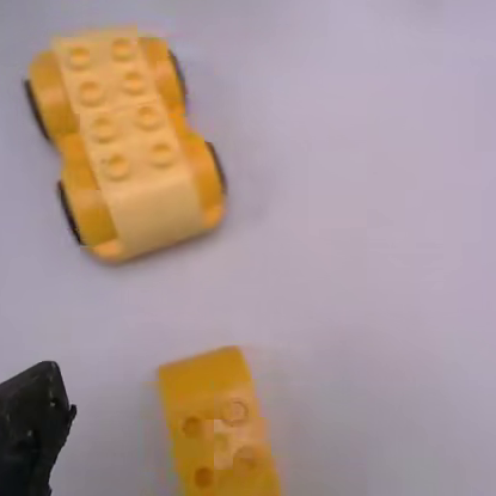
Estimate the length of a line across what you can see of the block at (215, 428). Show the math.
Actual size ≈ 3.2 cm
Edge pixels: (169, 439), (264, 418)
Apparent size = √((264 − 169)² + (439 − 418)²) = 97 px
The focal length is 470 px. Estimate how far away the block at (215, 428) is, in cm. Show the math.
Depth = focal length × actual size / apparent size = 470 × 3.2 / 97 = 15.5 cm
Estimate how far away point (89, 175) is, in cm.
16.7
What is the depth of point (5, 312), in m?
0.18
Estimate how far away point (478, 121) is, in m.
0.26
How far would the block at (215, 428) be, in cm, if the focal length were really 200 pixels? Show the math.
Depth = focal length × actual size / apparent size = 200 × 3.2 / 97 = 6.6 cm
